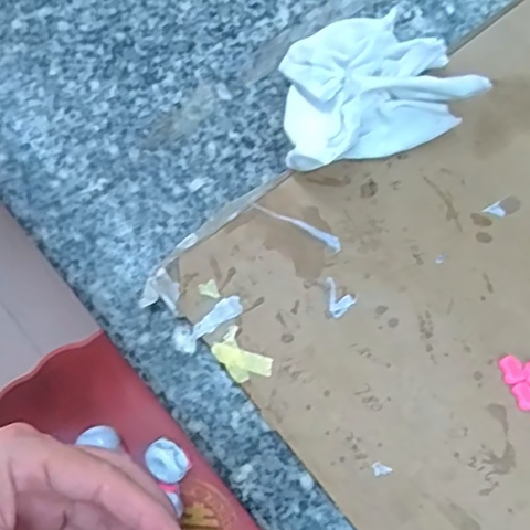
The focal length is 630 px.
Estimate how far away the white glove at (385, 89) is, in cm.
30.3
